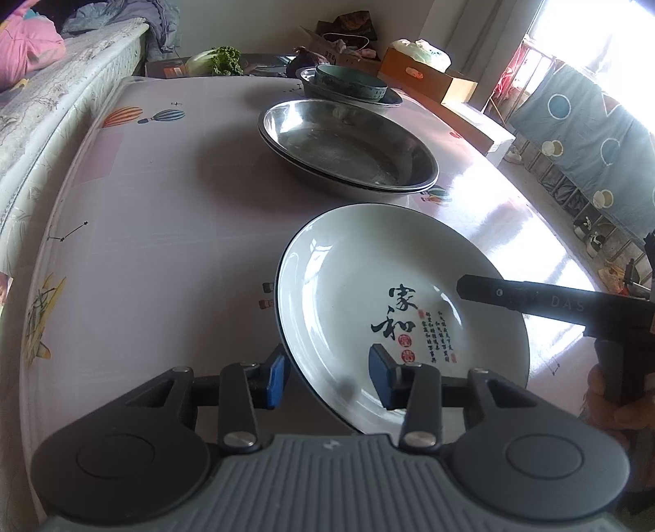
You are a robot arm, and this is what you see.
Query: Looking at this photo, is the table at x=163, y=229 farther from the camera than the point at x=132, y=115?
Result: no
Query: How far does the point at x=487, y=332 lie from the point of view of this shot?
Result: roughly 191 mm
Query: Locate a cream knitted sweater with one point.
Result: not found
